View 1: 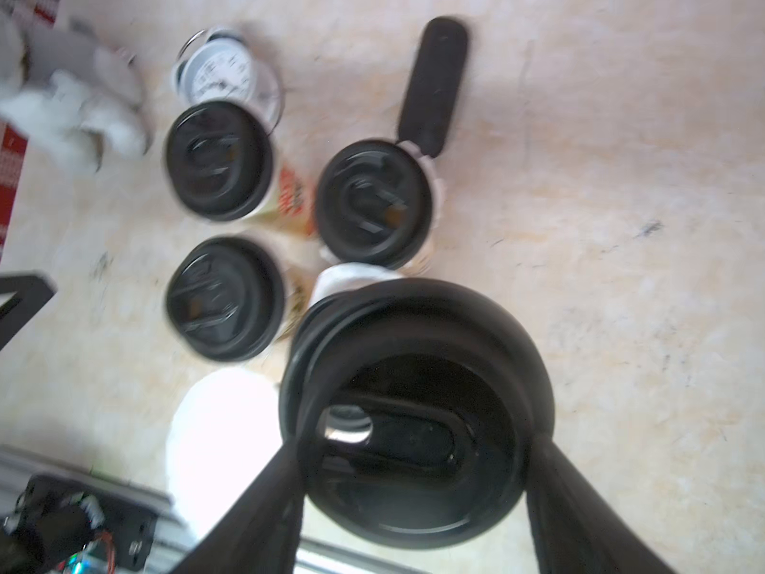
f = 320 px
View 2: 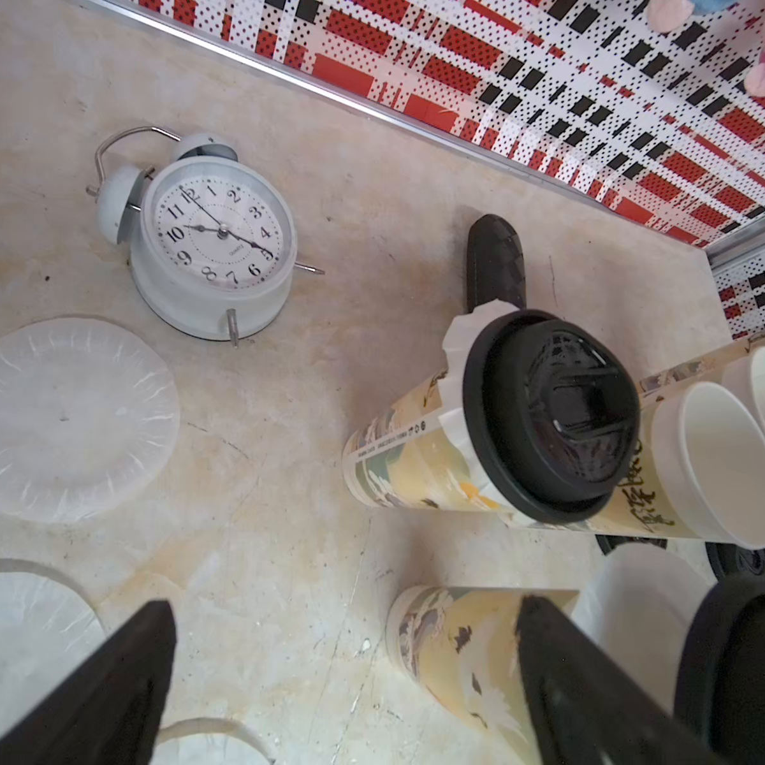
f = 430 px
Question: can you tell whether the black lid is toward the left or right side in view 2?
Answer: Right.

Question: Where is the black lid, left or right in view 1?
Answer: Left.

